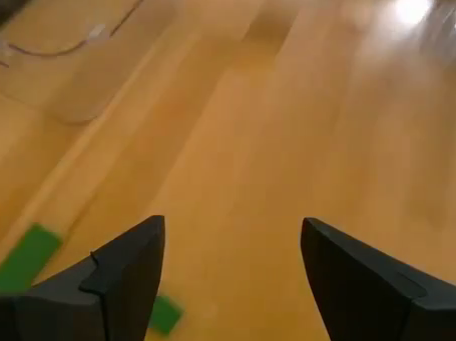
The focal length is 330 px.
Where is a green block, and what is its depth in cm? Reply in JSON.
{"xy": [17, 271], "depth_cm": 26.1}
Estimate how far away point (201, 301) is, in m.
0.279
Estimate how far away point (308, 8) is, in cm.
44.6
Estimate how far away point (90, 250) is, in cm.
28.1
